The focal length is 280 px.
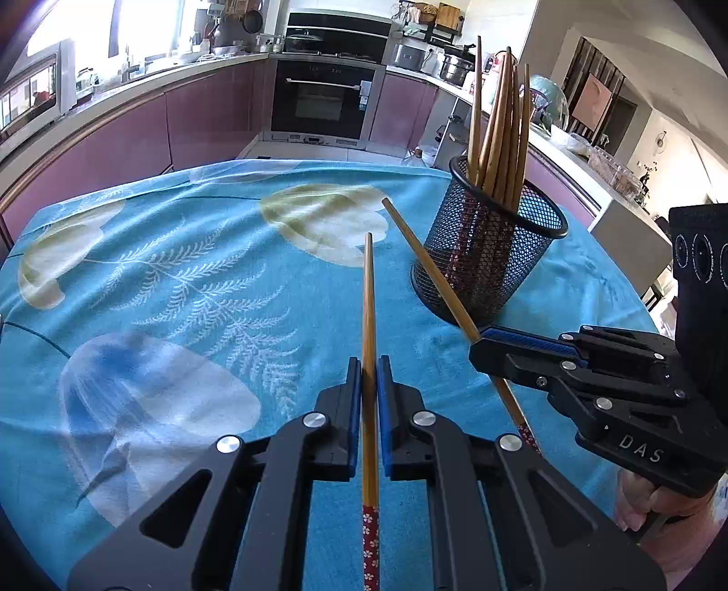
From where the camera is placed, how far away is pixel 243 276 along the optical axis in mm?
185

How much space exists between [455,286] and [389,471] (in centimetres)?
13.8

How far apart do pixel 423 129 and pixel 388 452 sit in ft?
7.852

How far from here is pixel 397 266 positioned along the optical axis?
0.226m

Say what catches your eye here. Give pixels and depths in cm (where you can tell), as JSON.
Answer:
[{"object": "chopstick", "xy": [369, 296]}, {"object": "blue-clothed desk", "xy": [182, 282], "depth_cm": 16.8}]

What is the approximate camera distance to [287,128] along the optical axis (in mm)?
1972

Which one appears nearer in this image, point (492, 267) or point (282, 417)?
point (282, 417)

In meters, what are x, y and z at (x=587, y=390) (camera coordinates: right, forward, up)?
(0.086, 0.079, -0.038)

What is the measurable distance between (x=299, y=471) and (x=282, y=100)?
2408 mm

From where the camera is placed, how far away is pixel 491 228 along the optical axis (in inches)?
5.59

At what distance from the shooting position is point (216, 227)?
8.17 inches

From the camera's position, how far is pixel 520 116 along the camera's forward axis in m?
0.161

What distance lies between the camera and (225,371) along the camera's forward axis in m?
0.140

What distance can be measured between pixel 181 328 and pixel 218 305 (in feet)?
0.098

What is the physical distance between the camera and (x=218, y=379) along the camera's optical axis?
0.136m

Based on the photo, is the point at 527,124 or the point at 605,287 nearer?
the point at 527,124

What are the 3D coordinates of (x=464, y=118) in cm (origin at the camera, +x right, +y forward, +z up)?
(55.9, 130.2, 99.9)
